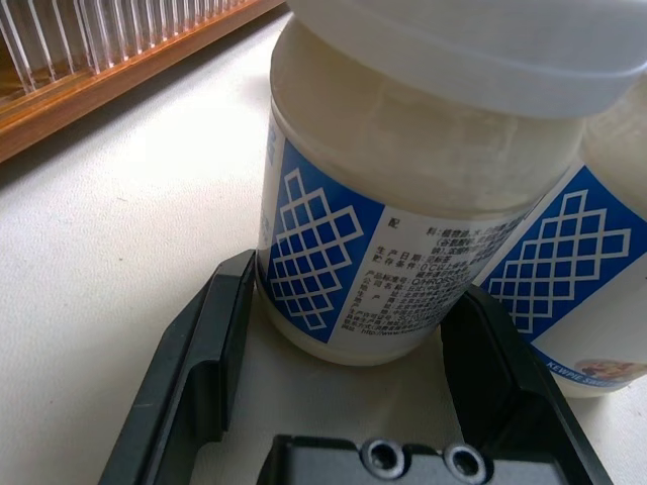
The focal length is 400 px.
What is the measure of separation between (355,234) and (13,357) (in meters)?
0.089

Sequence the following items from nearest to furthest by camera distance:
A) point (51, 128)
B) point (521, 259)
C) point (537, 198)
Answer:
point (537, 198) → point (521, 259) → point (51, 128)

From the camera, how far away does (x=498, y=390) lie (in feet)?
0.242

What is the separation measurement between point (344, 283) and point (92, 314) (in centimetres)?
7.4

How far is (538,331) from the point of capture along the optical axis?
93 millimetres

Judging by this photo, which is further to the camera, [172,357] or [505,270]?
[505,270]

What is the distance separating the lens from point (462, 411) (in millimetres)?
87

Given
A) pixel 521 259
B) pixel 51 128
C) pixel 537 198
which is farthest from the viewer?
pixel 51 128

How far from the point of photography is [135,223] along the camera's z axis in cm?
12.9

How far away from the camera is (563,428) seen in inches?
2.53

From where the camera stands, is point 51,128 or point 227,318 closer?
point 227,318

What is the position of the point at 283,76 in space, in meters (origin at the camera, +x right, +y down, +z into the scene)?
(-0.006, -0.027, 0.064)

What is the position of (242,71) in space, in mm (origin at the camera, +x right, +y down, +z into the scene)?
(-44, -94, 214)

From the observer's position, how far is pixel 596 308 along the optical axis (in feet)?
0.268

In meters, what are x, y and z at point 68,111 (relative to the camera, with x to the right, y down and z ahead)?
(-0.094, -0.049, 0.144)

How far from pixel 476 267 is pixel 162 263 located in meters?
0.091

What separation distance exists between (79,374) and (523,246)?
0.109 m

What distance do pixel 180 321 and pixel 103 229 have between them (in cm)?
7.0

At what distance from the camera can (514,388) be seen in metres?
0.070

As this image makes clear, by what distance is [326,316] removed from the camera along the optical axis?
83 mm

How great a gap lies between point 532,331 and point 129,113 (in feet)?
0.567

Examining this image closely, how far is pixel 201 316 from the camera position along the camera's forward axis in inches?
2.95

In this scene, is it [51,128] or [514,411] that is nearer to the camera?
[514,411]
